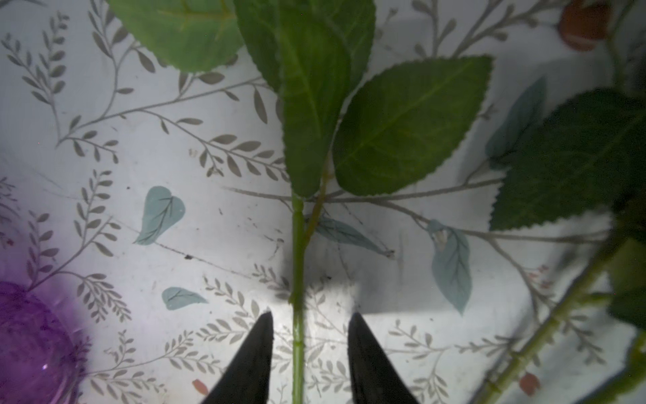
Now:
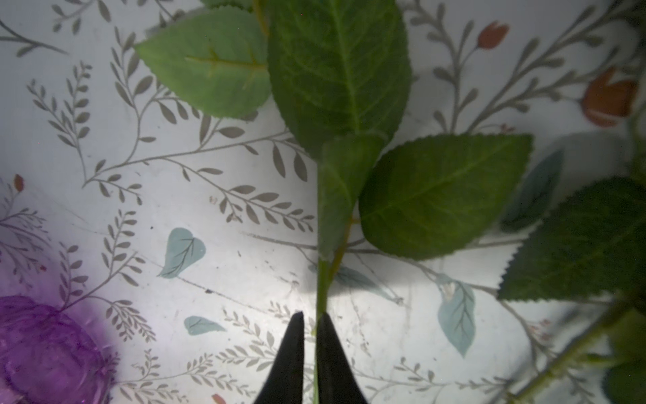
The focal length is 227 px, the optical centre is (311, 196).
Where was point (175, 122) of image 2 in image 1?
[153, 71]
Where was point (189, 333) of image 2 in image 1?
[167, 308]
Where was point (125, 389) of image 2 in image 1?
[96, 381]
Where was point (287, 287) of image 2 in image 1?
[272, 247]
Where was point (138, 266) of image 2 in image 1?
[113, 233]
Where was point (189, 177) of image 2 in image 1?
[167, 130]
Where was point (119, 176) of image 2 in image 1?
[95, 132]
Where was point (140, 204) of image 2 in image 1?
[116, 162]
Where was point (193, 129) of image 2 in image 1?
[172, 77]
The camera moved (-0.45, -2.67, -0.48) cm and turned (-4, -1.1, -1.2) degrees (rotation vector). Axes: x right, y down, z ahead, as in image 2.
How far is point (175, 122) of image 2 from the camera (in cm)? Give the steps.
Same point in image 1: (153, 71)
Lens distortion: small, but non-square pixels can throw off triangulation
Depth by eye ≈ 9.5 cm
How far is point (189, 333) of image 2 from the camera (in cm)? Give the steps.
Same point in image 1: (167, 308)
Lens distortion: small, but non-square pixels can throw off triangulation
Depth by eye ≈ 12.2 cm
